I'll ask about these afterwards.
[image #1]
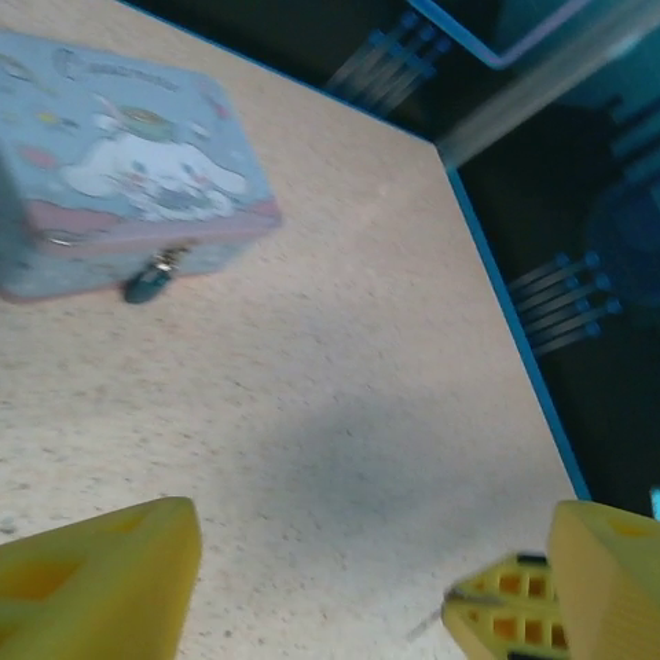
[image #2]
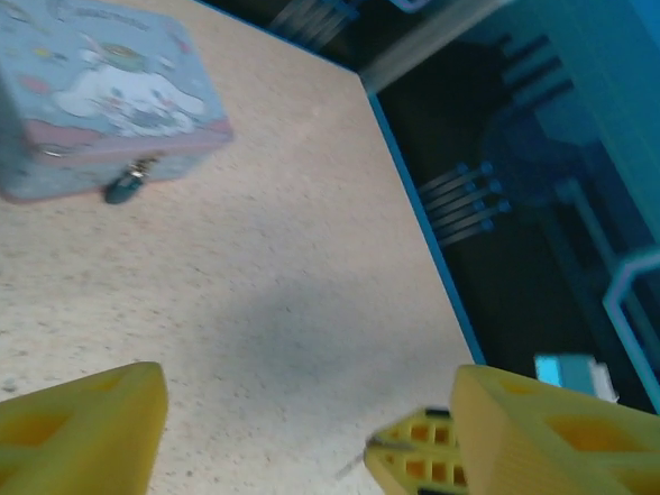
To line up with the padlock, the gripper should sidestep left.
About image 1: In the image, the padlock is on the left.
